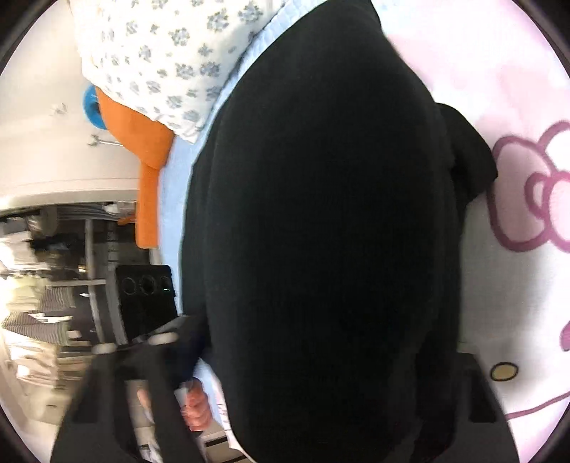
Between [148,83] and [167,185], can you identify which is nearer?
[148,83]

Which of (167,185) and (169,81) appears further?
(167,185)

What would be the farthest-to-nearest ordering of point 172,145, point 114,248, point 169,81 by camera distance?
point 114,248, point 172,145, point 169,81

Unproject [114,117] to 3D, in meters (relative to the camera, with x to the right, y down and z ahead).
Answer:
(-0.649, -0.462, 0.562)

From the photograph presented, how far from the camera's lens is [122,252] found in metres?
2.288

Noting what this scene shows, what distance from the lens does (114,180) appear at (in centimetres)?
99.5

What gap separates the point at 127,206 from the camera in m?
1.551

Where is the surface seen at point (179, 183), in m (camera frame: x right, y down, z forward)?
(-0.309, -0.161, 0.588)

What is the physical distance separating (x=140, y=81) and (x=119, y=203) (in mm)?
1733

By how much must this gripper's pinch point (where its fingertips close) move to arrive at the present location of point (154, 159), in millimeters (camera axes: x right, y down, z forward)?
(-586, -391, 702)

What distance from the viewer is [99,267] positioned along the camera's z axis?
2.081 metres

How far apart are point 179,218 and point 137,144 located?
48.1cm

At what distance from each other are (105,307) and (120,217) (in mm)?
1278

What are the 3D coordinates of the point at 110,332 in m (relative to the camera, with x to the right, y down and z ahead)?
(-2.125, 1.162, 1.903)

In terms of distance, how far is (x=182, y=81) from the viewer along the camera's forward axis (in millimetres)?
272

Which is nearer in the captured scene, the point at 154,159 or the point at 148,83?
the point at 148,83

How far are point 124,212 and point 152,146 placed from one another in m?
1.277

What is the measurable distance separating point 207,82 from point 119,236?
2.805 m

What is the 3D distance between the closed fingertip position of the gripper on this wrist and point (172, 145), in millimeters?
821

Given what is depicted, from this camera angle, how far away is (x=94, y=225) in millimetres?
2033

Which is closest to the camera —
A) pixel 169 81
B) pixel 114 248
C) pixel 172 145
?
pixel 169 81

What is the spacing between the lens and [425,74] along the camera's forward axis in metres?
0.075

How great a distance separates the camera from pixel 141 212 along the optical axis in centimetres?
90.1

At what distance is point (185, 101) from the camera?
0.319m

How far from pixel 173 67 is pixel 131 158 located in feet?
3.640
